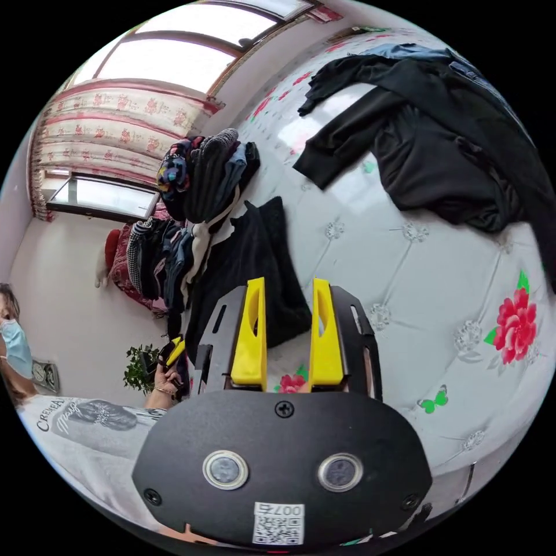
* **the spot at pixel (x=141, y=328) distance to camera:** 59.9 inches
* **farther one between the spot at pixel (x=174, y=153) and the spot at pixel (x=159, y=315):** the spot at pixel (x=159, y=315)
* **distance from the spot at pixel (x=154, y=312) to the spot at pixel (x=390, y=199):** 83.3 inches
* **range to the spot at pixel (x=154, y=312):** 59.6 inches
